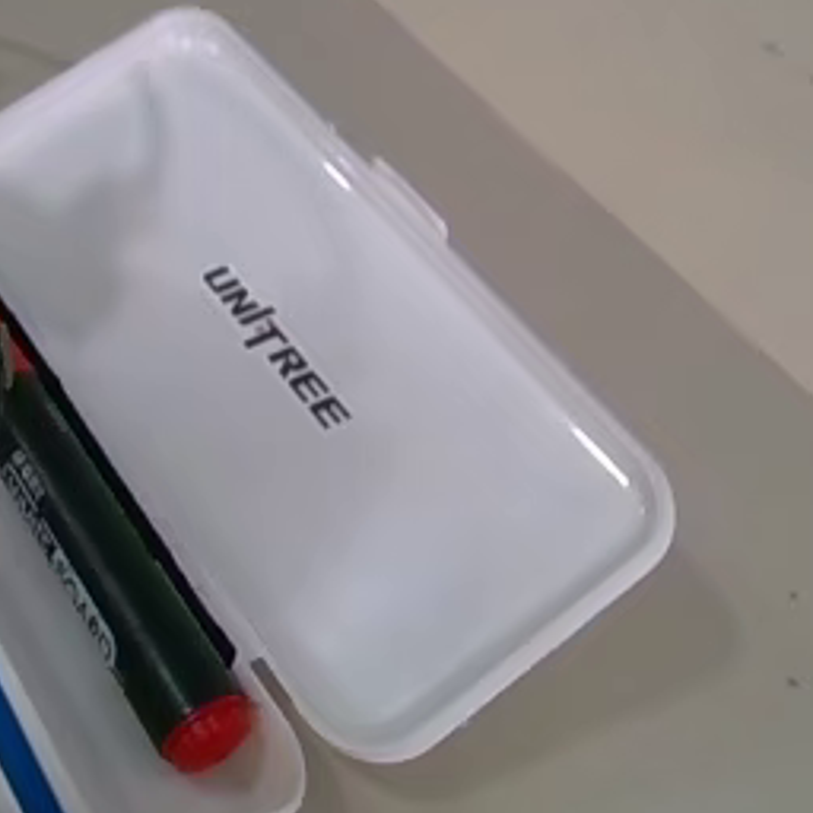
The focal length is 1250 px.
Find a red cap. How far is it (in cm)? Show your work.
Pixel: (214, 732)
Endpoints: (176, 763), (249, 702)
Span in pixels = sqrt((249 - 176)**2 + (763 - 702)**2) = 95 px
True span ~ 1.8 cm
Depth = focal length * true span / span in pixels = 1250 * 1.8 / 95 = 23.7 cm
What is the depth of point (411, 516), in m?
0.246
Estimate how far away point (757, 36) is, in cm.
51.3
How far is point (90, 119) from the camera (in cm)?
30.8
